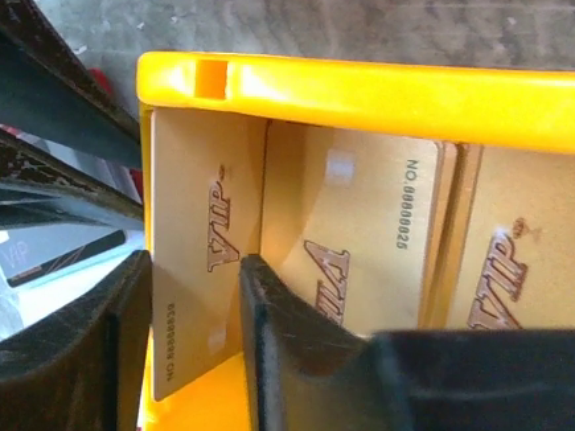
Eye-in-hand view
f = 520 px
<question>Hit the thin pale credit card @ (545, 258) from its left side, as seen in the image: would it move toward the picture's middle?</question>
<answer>no</answer>
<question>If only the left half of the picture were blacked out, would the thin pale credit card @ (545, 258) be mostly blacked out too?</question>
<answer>no</answer>
